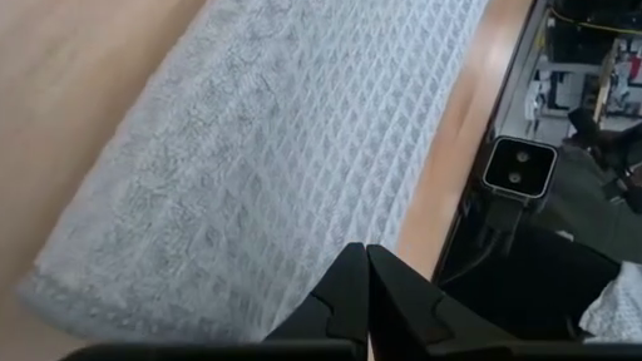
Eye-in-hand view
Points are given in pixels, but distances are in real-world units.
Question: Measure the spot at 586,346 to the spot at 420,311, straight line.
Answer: Around 3.4 cm.

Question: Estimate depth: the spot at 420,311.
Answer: Around 6.8 cm.

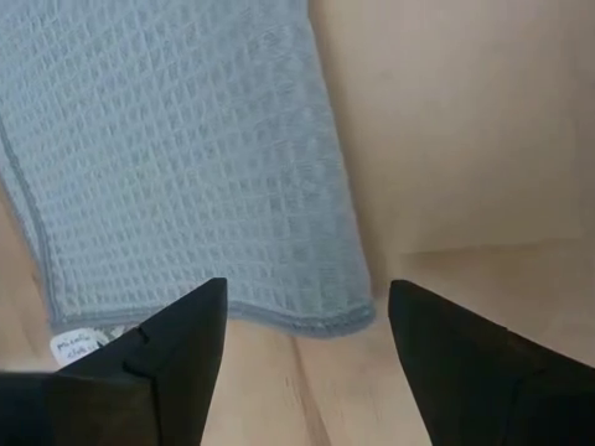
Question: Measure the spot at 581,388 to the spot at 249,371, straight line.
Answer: Around 14.1 cm.

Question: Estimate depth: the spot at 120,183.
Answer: Around 17.8 cm.

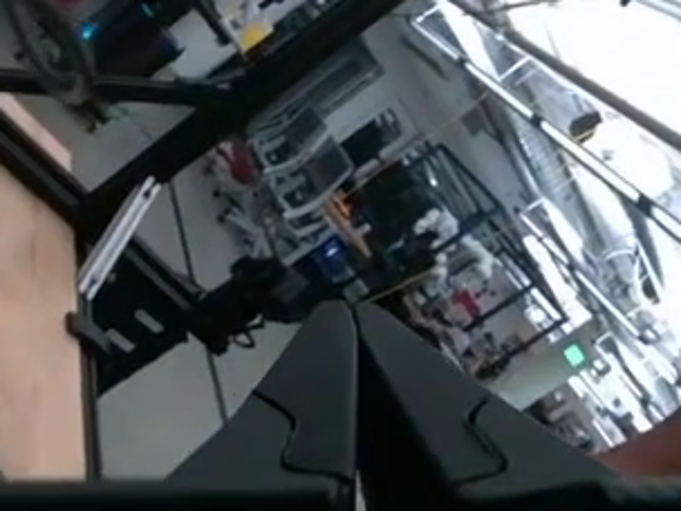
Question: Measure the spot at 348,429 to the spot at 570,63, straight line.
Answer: Around 458.5 cm.

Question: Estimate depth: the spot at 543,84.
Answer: Around 459.8 cm.

